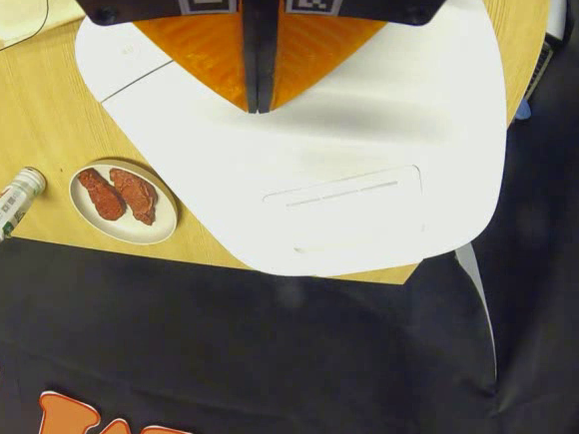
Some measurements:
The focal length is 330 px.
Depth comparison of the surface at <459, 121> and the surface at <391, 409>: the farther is the surface at <391, 409>.
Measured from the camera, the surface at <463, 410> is 52 cm away.
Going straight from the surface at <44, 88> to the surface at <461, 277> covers 107 cm.
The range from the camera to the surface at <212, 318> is 59 cm.
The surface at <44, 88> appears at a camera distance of 33 cm.
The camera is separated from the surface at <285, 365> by 54 cm.
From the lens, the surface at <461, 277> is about 82 cm away.
